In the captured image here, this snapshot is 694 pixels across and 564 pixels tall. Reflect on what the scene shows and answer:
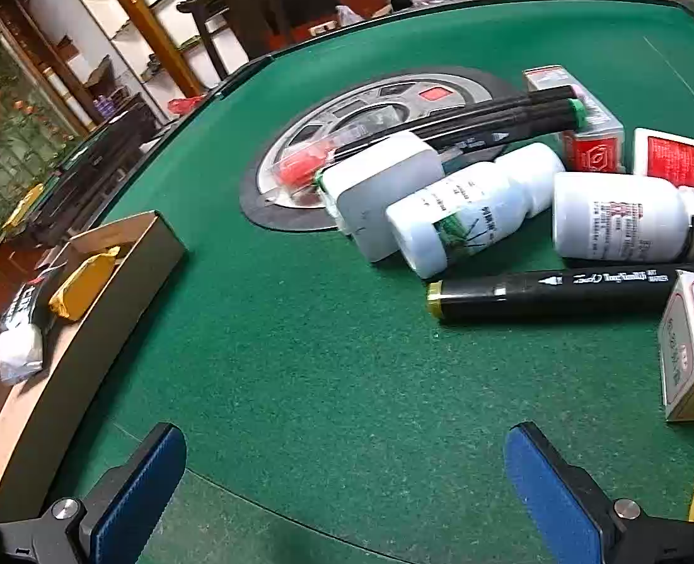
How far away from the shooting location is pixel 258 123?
40.5 centimetres

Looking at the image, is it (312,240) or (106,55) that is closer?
(312,240)

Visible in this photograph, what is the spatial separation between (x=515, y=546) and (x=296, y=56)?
2.310 feet

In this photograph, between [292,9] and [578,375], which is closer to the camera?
[578,375]

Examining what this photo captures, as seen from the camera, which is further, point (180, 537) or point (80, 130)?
point (80, 130)

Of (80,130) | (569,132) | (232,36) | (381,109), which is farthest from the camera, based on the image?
(80,130)

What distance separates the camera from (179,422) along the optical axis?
0.17 m

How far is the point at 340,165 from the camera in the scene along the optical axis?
0.17 metres

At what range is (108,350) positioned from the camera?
0.22 metres

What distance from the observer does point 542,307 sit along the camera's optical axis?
0.417 feet

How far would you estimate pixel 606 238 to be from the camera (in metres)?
0.12

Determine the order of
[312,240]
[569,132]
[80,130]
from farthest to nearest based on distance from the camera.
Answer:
[80,130]
[312,240]
[569,132]

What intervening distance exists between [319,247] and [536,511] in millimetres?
168

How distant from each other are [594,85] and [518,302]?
0.22m

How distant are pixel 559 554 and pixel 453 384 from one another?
0.07 metres

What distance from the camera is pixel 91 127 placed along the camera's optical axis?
2.73 metres

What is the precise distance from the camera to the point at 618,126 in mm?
144

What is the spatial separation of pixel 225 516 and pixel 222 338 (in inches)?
3.74

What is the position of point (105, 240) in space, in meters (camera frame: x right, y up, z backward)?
(-0.233, 0.045, -0.322)

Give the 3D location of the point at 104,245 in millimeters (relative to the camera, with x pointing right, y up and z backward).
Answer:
(-242, 41, -333)

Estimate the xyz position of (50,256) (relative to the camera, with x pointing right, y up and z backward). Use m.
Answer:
(-2.004, 0.224, -2.065)

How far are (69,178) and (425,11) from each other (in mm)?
1626

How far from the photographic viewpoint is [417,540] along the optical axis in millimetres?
100
